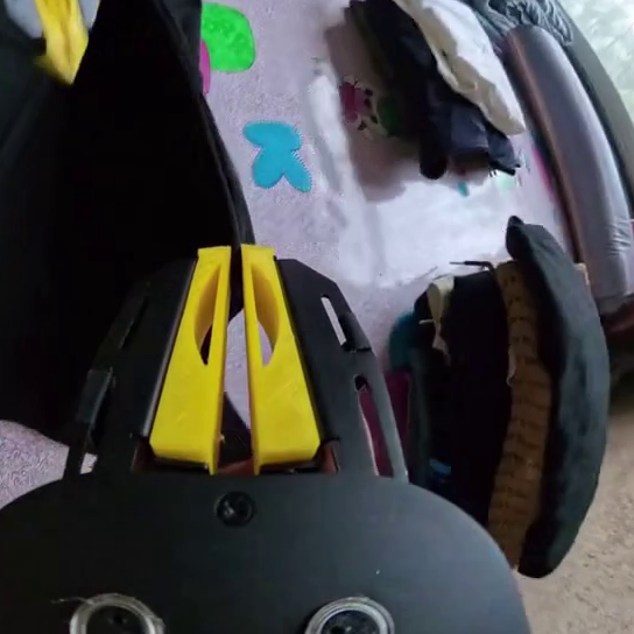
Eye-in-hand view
Input: Estimate the distance from the camera to the spot at column 55, row 446. I need it in mm.
Output: Approximately 207 millimetres.
Input: Give the depth of the spot at column 418, row 231 relative to the camera. I need it in mm.
Output: Approximately 464 millimetres.
Input: Out of the spot at column 513, row 195 and the spot at column 304, row 421, which one is the farther away?
Output: The spot at column 513, row 195.
Input: Which one is more in the foreground, the spot at column 500, row 192 or the spot at column 55, row 474?
Output: The spot at column 55, row 474.
Input: What's the range from the camera to the spot at column 452, row 344 (mm)?
Output: Approximately 341 millimetres.
